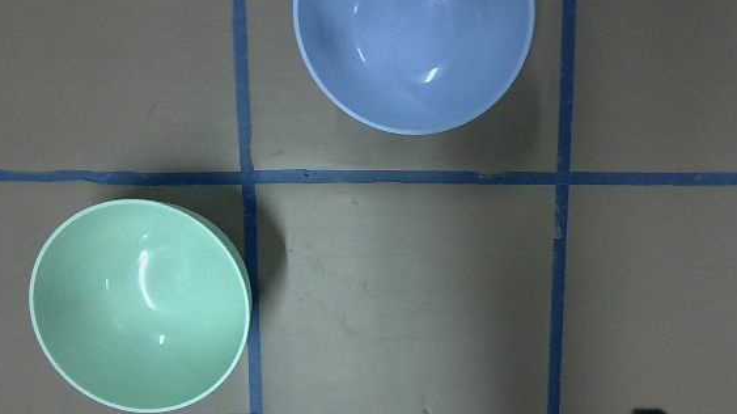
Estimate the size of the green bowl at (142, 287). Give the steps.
Real span ≈ 14.7 cm
Edges: (139, 201), (139, 412)
Span in the image = 412 - 201 = 211 px
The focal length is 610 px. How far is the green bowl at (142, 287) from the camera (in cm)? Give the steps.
Depth = focal length · real span / span in the image = 610 · 14.7 / 211 = 42.5 cm
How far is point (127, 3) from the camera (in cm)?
44.8
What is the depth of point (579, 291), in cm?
47.6
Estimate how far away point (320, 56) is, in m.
0.398
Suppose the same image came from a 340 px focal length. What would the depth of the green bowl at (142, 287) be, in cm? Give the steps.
Depth = focal length · real span / span in the image = 340 · 14.7 / 211 = 23.7 cm
